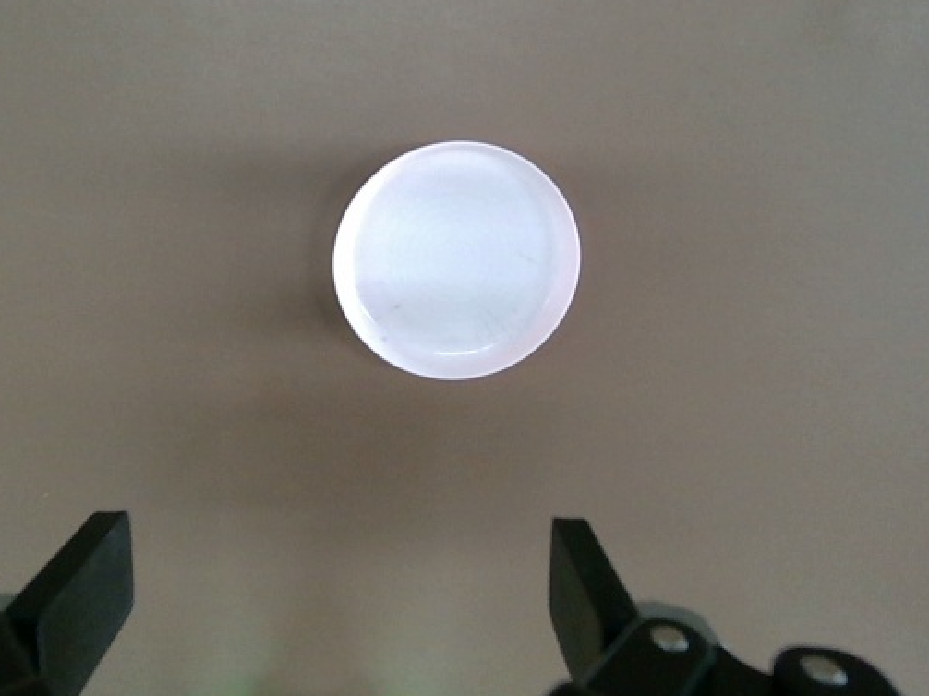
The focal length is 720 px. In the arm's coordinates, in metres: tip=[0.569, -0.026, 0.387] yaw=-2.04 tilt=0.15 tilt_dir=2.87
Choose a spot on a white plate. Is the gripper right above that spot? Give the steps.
White plate: pixel (457, 242)
Spot straight below the gripper: (358, 221)
Gap right in the picture ≈ 0.075 m
Gap up in the picture ≈ -0.019 m
Picture right, in the arm's axes = (cos(yaw), sin(yaw)) = (cos(-2.04), sin(-2.04)) = (-0.452, -0.892)
Picture up, in the arm's axes = (-sin(yaw), cos(yaw)) = (0.892, -0.452)
Move = gap right × picture right + gap up × picture up = 0.075 × (-0.452, -0.892) + (-0.019) × (0.892, -0.452) = (-0.051, -0.058) m
New position = tip + move = (0.569, -0.026) + (-0.051, -0.058) = (0.518, -0.084) m
Distance to move = √((-0.051)² + (-0.058)²) = 0.077 m
Lined up (within 0.02 m)? 0.077 ≥ 0.02, so no
